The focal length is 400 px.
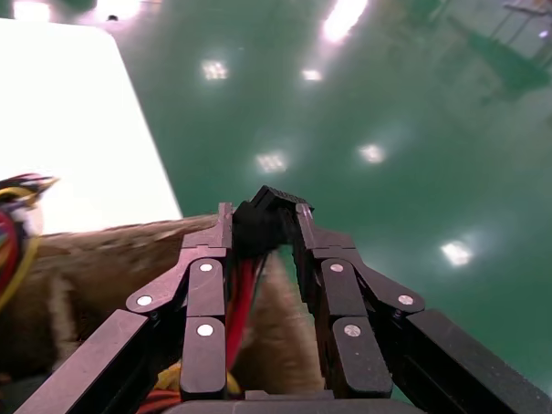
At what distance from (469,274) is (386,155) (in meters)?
0.740

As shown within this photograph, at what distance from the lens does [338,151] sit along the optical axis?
82.26 inches

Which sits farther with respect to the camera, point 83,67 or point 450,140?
point 450,140

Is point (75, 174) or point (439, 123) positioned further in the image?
point (439, 123)

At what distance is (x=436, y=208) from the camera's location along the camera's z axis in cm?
210.5

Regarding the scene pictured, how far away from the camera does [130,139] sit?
631 mm

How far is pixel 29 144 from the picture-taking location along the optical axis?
548mm

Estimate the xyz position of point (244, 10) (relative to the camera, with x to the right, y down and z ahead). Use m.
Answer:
(-0.222, -1.342, 2.722)

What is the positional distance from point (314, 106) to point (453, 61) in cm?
202.4

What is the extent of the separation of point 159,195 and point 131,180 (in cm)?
4.8

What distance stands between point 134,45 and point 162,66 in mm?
199

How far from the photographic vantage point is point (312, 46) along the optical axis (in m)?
2.755

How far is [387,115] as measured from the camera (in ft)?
8.331

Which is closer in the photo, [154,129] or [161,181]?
[161,181]

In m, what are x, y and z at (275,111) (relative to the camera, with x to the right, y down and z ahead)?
(-0.009, -0.497, 2.096)

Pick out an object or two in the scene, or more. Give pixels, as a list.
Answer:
- black connector [259,231]

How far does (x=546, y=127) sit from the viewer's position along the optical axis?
11.290 feet

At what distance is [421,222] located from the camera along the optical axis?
78.07 inches
